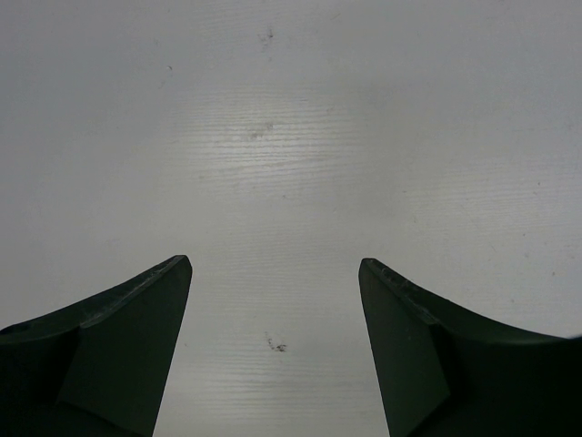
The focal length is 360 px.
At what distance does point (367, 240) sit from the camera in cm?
29.9

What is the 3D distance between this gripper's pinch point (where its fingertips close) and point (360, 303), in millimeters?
170

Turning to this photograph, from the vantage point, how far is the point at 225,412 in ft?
1.00

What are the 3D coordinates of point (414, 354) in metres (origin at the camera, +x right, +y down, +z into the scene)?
(0.032, 0.032, 0.088)

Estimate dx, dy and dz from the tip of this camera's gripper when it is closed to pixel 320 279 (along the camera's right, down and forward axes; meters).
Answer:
(0.033, 0.029, 0.152)

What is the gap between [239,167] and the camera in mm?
310

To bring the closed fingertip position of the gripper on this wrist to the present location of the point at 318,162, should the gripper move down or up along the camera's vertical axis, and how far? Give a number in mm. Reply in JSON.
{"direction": "up", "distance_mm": 70}

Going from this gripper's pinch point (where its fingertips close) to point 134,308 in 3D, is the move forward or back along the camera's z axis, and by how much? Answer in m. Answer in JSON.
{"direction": "back", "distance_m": 0.052}

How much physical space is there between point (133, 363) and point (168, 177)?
241 mm

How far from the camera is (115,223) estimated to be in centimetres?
31.8

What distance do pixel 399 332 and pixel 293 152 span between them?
0.23 meters

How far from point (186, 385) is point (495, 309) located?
10.54 inches

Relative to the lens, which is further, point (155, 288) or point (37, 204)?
point (37, 204)

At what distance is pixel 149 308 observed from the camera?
0.11 meters

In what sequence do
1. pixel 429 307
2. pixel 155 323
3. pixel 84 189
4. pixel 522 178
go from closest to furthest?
pixel 429 307, pixel 155 323, pixel 522 178, pixel 84 189

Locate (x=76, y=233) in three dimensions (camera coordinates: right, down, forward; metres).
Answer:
(-0.192, 0.009, 0.321)

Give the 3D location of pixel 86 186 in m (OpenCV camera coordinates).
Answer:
(-0.183, -0.035, 0.322)

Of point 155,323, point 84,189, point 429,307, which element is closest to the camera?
point 429,307

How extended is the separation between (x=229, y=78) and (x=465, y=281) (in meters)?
0.27

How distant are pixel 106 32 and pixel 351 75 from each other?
23.0cm

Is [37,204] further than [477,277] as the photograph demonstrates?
Yes

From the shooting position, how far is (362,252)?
29.9cm

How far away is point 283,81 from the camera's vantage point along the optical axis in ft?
1.02

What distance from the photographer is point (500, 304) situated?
0.943 feet

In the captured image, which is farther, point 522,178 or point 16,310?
point 16,310

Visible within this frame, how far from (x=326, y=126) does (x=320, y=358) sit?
0.646 ft

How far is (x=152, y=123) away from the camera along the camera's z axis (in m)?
0.32
